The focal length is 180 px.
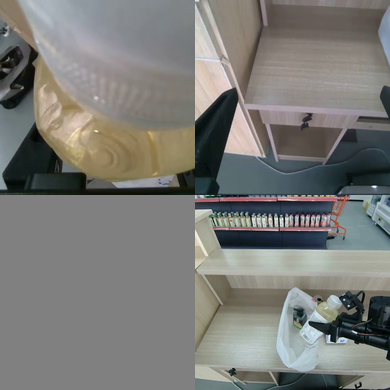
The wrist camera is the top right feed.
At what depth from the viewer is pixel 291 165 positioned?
107.6 cm

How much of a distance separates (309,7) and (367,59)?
327 millimetres

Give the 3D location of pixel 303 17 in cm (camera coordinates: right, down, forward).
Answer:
(4.0, -29.7, 69.5)

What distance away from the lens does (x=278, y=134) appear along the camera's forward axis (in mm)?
1042

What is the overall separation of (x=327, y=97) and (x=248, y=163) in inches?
31.19

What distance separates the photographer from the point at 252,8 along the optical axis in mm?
554

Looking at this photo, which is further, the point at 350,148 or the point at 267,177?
the point at 350,148

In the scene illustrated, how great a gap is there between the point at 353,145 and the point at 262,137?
605 mm

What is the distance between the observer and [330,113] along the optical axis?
48.5 cm

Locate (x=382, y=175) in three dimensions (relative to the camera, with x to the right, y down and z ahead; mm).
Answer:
(522, 449, 1056)

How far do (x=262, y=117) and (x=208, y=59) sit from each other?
0.762 feet

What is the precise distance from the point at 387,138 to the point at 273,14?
1014mm

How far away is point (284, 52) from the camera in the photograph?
0.585 meters

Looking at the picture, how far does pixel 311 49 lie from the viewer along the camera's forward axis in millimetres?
596

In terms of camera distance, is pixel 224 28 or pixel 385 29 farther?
pixel 385 29

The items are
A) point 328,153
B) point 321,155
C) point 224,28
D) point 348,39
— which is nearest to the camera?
point 224,28

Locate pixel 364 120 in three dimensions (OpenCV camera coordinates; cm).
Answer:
(21.9, 7.1, 56.1)

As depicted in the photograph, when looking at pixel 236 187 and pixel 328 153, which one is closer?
pixel 328 153

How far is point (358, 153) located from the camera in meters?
1.127

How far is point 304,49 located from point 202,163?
551 millimetres

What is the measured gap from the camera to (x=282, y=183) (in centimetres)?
101.9

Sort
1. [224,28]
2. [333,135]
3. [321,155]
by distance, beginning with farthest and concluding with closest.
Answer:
[321,155] → [333,135] → [224,28]

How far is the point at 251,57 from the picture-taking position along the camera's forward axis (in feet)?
1.935
